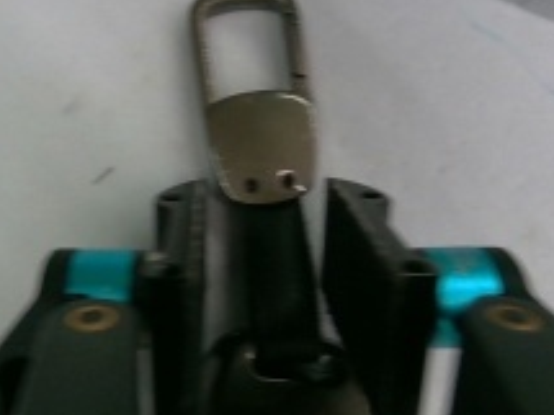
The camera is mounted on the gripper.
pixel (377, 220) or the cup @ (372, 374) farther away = Cup not visible
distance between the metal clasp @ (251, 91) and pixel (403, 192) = 37 millimeters
